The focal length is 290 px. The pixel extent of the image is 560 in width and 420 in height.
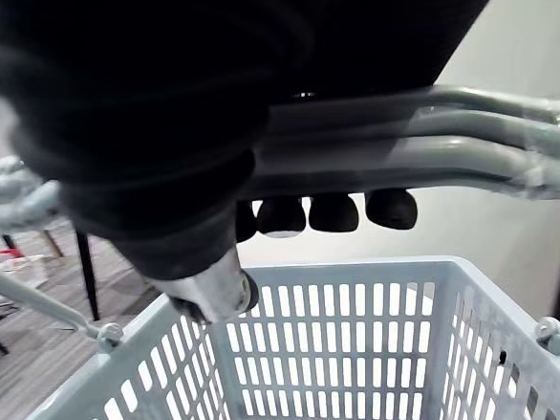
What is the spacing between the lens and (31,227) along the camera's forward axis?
0.271ft

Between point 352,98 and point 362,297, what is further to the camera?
point 362,297

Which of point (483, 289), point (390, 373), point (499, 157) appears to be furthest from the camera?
point (390, 373)

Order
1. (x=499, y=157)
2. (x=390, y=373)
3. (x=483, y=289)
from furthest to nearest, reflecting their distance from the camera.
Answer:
(x=390, y=373), (x=483, y=289), (x=499, y=157)

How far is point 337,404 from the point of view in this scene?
0.291m

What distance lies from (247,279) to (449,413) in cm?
26.8

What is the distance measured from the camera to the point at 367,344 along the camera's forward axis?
271mm

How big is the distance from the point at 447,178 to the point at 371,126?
0.076ft

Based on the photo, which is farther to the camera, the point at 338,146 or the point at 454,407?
the point at 454,407

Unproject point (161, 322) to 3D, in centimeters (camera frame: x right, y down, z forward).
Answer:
(-8.8, 8.3, 20.9)

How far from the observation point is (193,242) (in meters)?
0.062

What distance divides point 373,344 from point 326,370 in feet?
0.182

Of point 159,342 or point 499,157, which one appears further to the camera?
point 159,342

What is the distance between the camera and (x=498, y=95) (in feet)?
0.228

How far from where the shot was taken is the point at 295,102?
0.246 ft

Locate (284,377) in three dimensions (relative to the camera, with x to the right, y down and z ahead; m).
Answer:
(0.005, 0.174, 0.291)

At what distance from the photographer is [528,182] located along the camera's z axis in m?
0.070

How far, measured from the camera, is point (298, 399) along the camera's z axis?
295mm

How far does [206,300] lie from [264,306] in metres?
0.207

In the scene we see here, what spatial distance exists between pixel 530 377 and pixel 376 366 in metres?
0.162

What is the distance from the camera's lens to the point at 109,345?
0.166 m

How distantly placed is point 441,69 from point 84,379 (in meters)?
0.201

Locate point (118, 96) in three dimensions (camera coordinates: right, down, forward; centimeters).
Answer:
(-2.5, -1.7, 4.5)
